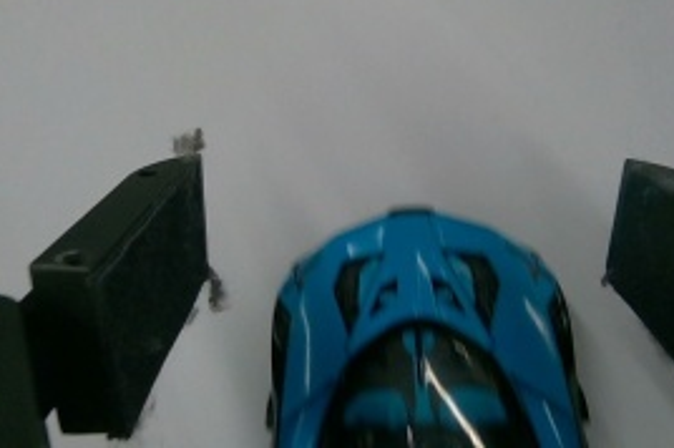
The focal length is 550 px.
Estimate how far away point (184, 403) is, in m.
0.141
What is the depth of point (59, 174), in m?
0.177
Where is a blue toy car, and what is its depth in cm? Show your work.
Pixel: (423, 336)
Edges: (272, 328), (569, 328)
Apparent size = 569 - 272 = 297 px
True size ≈ 6.5 cm
Depth = focal length * true size / apparent size = 550 * 6.5 / 297 = 12.0 cm
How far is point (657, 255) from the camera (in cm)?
8.7
